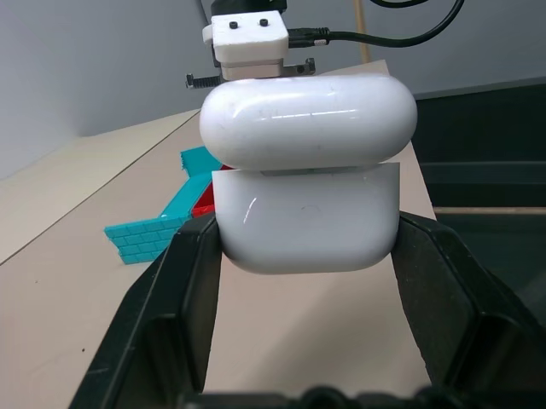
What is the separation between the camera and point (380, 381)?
0.115 meters

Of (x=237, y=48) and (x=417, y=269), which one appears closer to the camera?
(x=417, y=269)

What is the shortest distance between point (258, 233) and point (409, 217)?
0.132 feet

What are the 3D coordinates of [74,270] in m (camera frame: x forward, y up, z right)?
(0.261, -0.051, -0.156)

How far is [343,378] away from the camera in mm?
122

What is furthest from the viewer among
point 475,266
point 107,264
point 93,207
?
point 93,207

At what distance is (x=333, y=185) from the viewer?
8.3 centimetres

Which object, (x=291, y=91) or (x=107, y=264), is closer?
(x=291, y=91)

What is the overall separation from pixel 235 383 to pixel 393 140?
113 millimetres

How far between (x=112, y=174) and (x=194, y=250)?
1.499ft

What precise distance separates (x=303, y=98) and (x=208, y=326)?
5.5 centimetres

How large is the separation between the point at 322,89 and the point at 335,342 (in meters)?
0.105

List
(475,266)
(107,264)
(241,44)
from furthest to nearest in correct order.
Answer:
1. (107,264)
2. (241,44)
3. (475,266)

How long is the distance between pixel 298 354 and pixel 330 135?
0.101 m

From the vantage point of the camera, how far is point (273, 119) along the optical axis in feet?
0.237

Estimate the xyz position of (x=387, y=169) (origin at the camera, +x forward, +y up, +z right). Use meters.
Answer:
(0.083, 0.009, 0.028)

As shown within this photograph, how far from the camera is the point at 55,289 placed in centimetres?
24.3

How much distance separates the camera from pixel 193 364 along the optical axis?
0.215ft

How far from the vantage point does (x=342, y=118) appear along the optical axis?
0.072 metres

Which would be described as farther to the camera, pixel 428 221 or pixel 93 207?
pixel 93 207

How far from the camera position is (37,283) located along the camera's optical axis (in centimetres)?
26.0

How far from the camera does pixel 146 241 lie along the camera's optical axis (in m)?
0.231

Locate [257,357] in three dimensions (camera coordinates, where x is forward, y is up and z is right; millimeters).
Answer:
(142, -65, -7)
